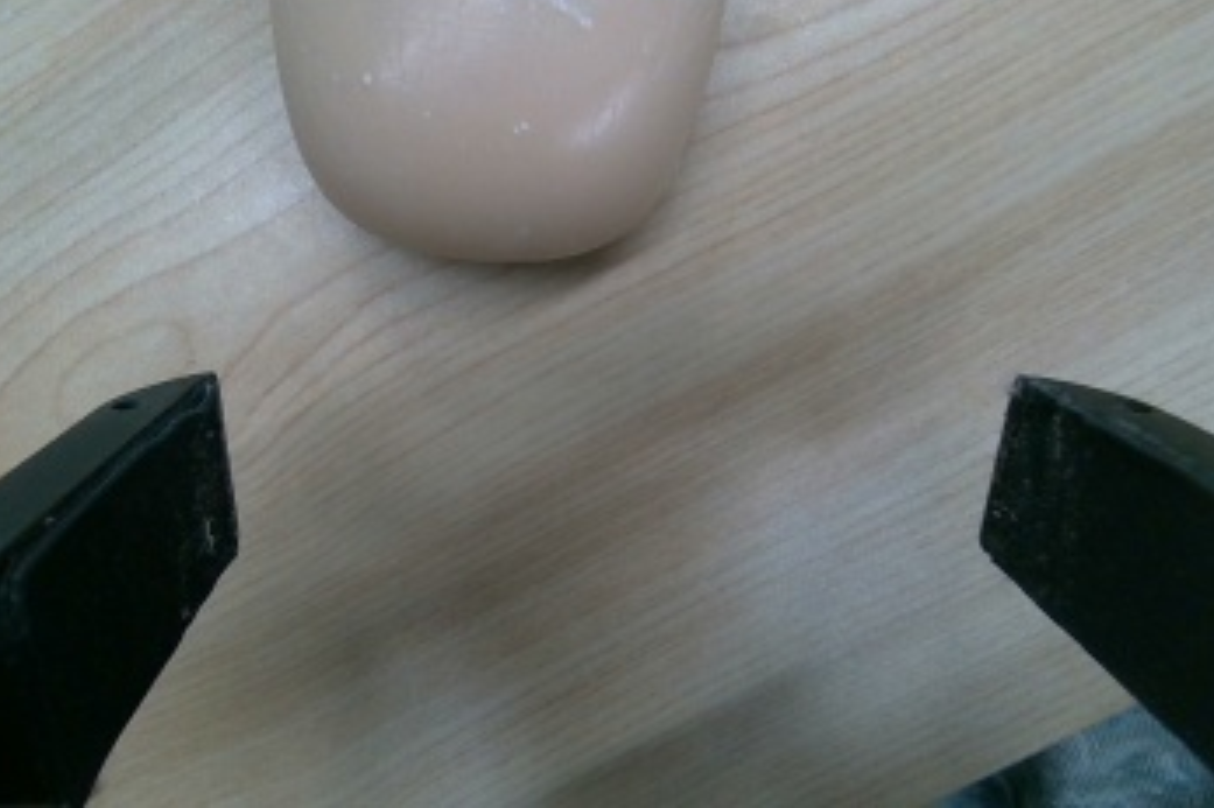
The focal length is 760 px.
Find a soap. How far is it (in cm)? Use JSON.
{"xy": [502, 99], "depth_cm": 8.8}
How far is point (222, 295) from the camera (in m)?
0.12
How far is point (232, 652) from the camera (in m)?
0.13
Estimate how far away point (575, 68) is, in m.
0.09
